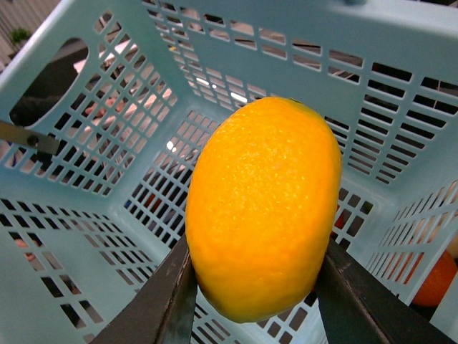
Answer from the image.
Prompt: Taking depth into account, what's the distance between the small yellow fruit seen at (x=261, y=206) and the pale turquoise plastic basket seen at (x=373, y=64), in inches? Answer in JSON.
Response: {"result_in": 6.4}

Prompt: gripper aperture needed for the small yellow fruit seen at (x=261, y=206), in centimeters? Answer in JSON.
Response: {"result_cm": 4.2}

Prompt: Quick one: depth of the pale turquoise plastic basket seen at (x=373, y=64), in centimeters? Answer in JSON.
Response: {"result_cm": 18.5}

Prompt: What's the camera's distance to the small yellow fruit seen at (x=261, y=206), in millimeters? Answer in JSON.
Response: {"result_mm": 72}

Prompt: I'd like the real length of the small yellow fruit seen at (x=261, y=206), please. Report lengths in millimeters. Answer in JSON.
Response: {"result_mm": 69}

